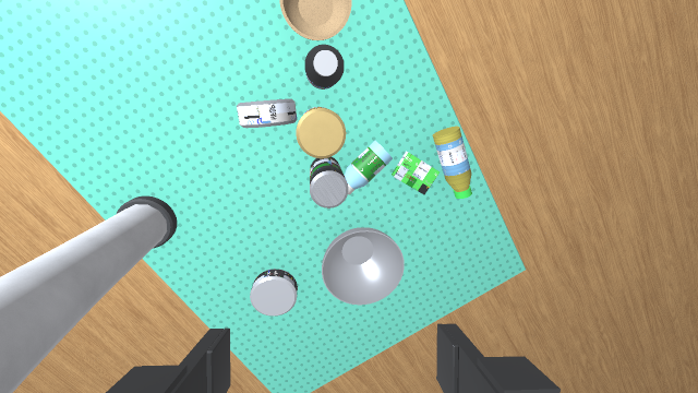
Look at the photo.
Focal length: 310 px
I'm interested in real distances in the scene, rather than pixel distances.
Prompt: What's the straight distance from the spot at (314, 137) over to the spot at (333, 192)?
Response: 7.8 centimetres

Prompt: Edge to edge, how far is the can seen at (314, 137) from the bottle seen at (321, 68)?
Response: 2.7 centimetres

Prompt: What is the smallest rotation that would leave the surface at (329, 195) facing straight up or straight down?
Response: 0°

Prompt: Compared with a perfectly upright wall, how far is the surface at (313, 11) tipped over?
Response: 90°

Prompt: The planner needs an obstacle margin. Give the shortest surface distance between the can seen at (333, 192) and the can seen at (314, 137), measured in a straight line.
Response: 1.5 centimetres

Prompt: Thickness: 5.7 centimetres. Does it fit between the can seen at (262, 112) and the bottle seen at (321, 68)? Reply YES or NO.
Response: NO

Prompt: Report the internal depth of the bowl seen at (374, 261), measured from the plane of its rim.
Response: 6.9 centimetres

